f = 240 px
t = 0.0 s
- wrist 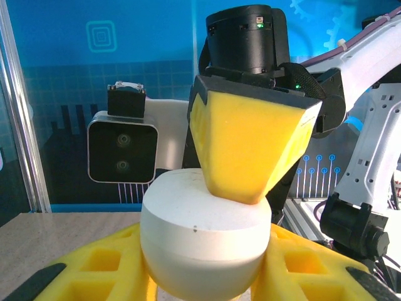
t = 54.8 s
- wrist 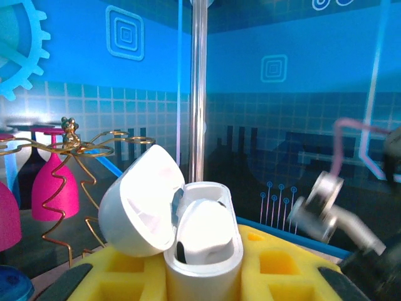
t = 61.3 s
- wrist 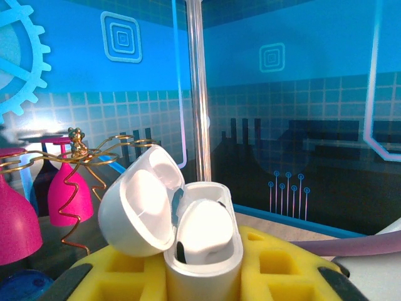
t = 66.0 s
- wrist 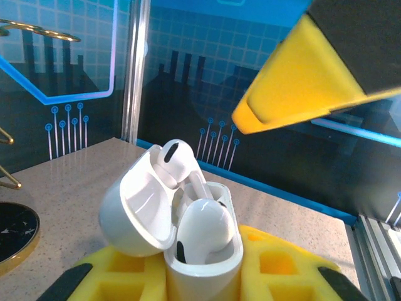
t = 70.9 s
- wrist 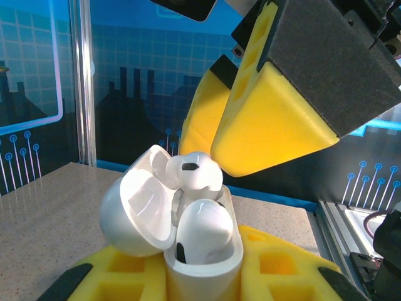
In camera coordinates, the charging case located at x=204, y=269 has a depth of 2.6 inches.
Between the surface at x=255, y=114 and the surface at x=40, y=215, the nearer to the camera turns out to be the surface at x=255, y=114.
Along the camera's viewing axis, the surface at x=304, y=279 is 2.6 inches out.
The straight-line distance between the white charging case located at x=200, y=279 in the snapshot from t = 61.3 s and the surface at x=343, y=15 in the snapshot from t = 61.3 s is 28.3 inches.
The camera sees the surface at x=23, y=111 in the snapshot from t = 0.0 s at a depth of 26.4 inches.
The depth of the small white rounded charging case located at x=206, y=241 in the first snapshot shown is 2.4 inches.
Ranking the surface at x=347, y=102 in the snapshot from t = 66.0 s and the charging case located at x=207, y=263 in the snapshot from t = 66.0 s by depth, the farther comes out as the surface at x=347, y=102 in the snapshot from t = 66.0 s.
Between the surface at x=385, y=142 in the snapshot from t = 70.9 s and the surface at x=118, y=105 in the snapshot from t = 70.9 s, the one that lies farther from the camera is the surface at x=118, y=105 in the snapshot from t = 70.9 s.
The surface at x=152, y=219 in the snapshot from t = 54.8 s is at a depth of 2.5 inches.
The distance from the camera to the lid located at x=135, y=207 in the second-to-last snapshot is 2.3 inches.
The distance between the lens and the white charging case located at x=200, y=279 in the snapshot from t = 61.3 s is 2.2 inches.
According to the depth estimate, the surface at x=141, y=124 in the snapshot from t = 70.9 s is 29.4 inches from the camera.
